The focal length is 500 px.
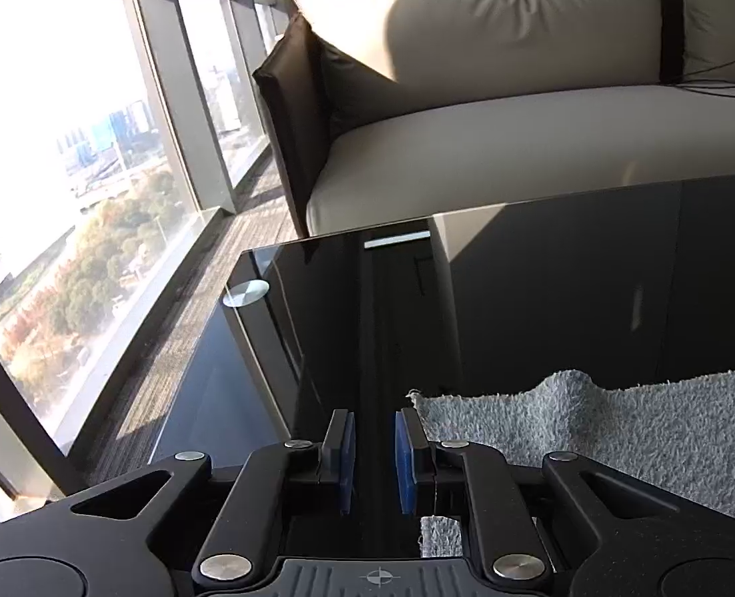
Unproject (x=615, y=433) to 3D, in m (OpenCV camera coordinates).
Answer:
(0.105, 0.057, 0.187)

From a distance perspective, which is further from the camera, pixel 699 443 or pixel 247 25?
pixel 247 25

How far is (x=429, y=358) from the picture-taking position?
0.27 metres

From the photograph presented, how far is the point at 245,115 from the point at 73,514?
314.3 cm

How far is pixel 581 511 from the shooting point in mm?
71

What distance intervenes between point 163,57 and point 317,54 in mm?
1042

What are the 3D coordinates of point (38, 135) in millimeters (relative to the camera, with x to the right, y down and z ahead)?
(-896, -446, 1085)

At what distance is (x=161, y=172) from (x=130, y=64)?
46.7 centimetres

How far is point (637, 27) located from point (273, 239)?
137.9cm

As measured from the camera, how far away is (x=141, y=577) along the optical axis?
54mm

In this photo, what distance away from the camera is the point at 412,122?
977 millimetres

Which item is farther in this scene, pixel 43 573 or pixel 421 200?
pixel 421 200

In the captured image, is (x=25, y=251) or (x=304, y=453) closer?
(x=304, y=453)

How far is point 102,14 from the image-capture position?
1409 millimetres

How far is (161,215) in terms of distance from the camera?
175.7 centimetres

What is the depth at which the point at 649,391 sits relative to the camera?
203mm

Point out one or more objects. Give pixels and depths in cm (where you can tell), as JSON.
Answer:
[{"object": "black glass table", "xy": [532, 304]}, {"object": "beige sofa", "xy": [565, 104], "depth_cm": 90.1}, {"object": "grey terry towel", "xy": [699, 437], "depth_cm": 17.0}]

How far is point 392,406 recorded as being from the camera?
247 millimetres
